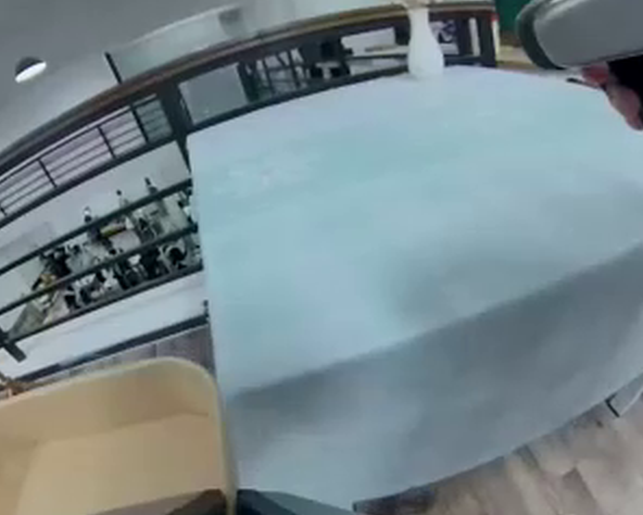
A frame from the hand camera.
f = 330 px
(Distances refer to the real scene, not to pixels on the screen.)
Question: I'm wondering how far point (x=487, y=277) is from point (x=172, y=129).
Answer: 111.9 cm.

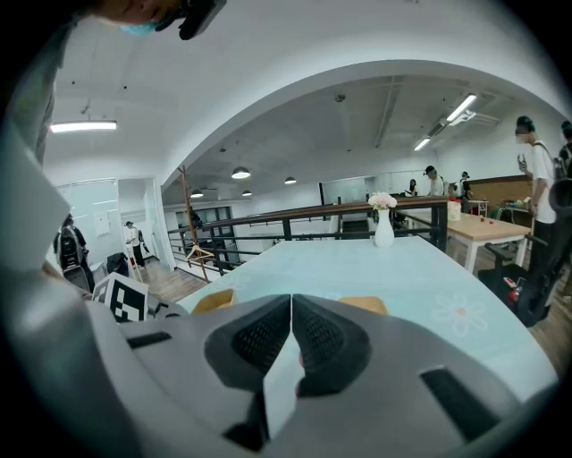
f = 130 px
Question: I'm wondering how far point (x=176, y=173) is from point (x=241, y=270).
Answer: 297.6 cm.

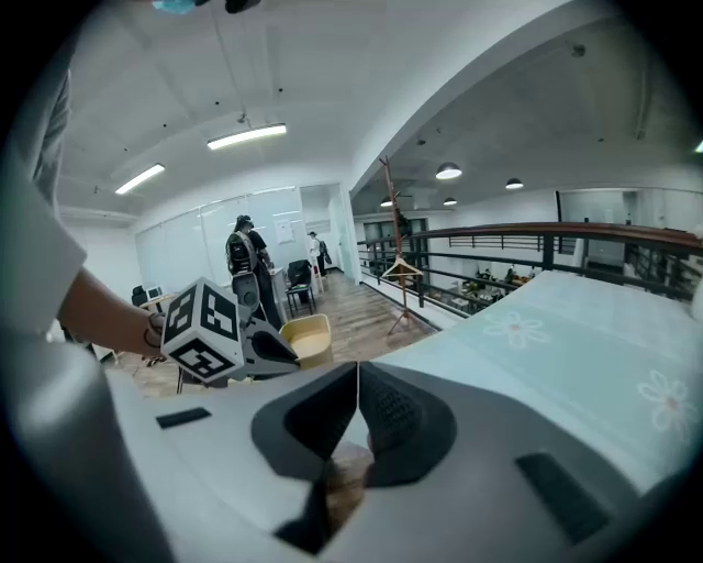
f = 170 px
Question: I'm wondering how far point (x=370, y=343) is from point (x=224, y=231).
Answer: 331.8 cm.

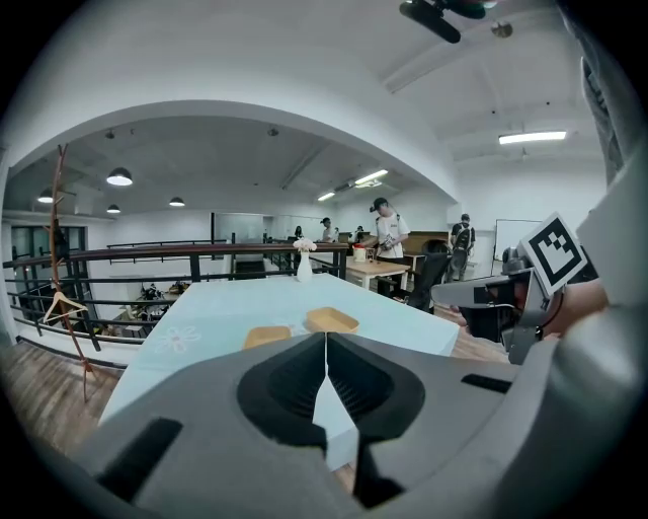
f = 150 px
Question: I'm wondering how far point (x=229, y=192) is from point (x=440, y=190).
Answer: 646.4 cm.

